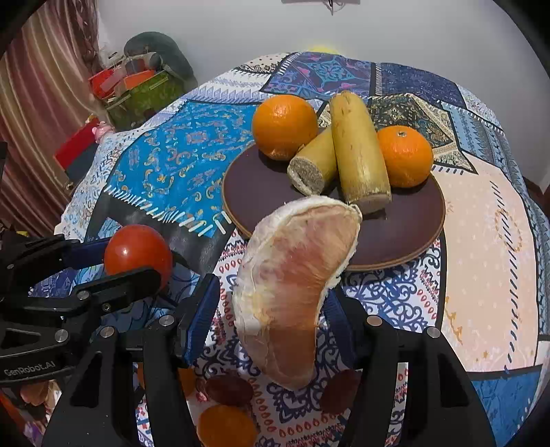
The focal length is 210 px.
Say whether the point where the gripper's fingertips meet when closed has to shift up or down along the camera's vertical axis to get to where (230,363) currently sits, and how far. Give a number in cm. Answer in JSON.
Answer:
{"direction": "down", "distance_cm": 4.8}

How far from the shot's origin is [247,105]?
31.8 cm

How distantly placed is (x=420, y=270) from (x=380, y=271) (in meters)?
0.03

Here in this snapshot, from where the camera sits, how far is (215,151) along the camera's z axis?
23.1 centimetres

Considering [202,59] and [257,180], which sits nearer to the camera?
[257,180]

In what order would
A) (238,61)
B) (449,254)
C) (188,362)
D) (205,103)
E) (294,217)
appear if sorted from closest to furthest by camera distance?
(188,362)
(294,217)
(449,254)
(205,103)
(238,61)

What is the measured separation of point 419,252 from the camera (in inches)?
4.08

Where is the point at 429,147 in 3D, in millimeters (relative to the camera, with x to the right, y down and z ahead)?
(138, -69, 134)

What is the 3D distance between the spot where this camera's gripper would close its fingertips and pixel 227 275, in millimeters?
36

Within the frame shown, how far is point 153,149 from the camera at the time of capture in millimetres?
241

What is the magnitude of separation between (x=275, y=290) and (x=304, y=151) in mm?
114

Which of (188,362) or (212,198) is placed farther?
(212,198)

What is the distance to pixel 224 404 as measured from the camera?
3.47 inches

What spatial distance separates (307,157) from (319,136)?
0.137ft

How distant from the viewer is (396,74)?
0.32 metres

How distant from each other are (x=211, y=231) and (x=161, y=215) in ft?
0.23

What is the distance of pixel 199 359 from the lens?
0.12 metres

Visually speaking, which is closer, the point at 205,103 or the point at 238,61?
the point at 205,103

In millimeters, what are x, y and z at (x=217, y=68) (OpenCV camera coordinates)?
(-343, -1057, 1088)

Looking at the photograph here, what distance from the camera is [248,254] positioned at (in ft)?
0.33

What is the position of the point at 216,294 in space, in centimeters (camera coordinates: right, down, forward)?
(-2.7, 3.5, 10.4)

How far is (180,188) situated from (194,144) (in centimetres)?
7.6

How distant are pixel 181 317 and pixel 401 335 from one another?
90mm

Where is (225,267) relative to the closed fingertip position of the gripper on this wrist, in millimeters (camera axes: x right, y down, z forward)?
(-33, -8, 22)

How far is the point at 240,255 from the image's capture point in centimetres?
15.4

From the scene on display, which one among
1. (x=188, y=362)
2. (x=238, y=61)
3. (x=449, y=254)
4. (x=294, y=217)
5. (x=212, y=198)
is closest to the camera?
(x=188, y=362)

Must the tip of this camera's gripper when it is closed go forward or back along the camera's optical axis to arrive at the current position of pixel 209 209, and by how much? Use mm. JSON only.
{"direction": "forward", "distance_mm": 50}
